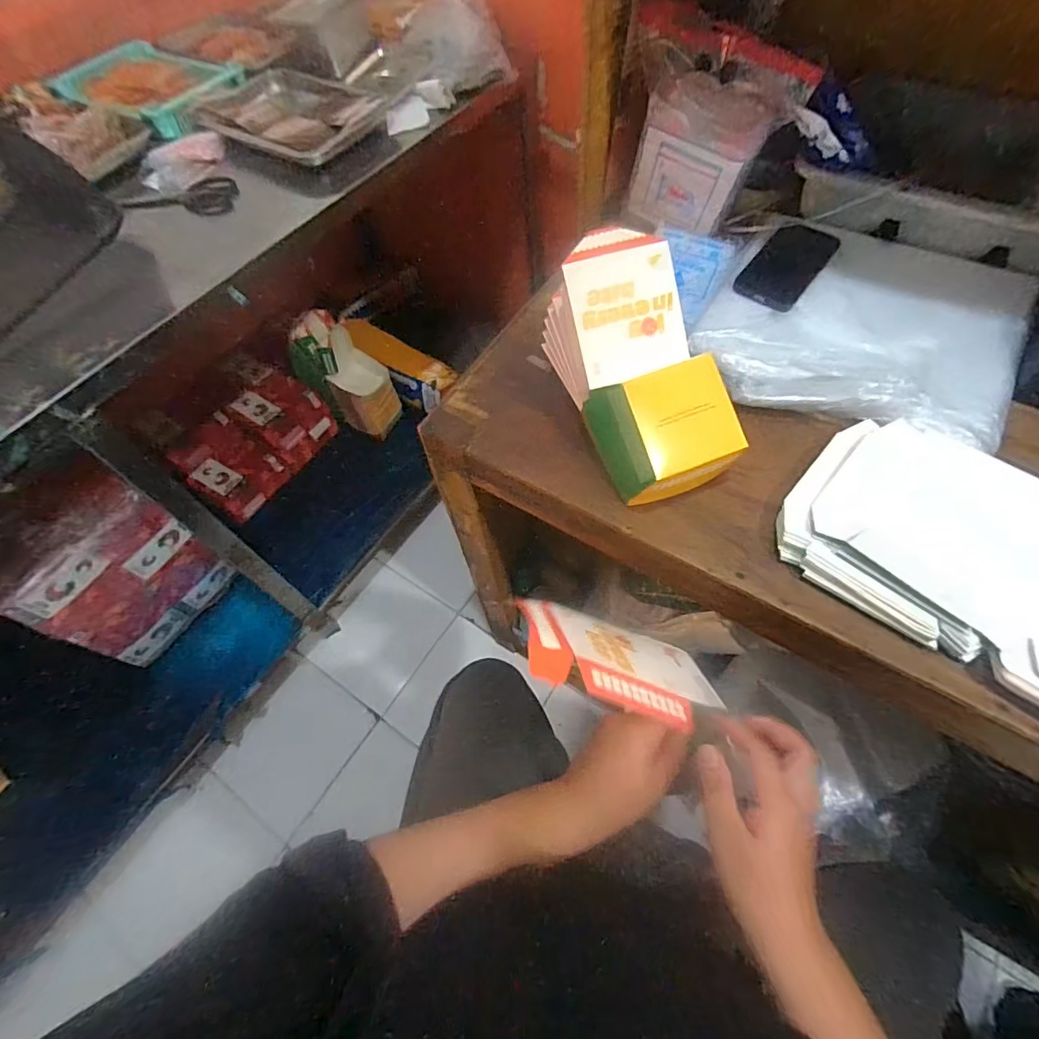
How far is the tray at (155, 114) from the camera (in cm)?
82.3
